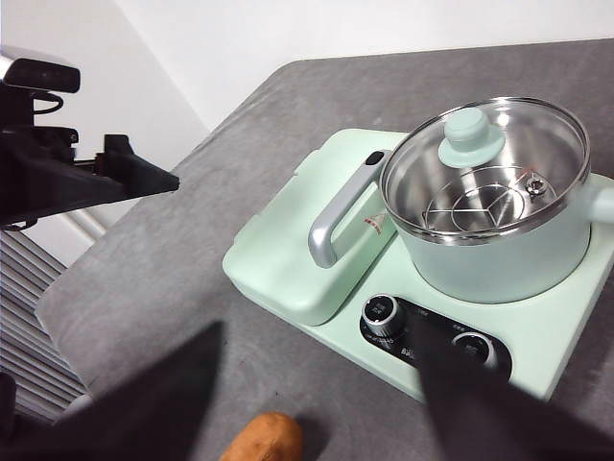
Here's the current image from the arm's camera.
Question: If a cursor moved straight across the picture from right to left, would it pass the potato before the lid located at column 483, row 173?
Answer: no

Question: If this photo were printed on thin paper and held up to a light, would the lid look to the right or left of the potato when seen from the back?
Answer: left

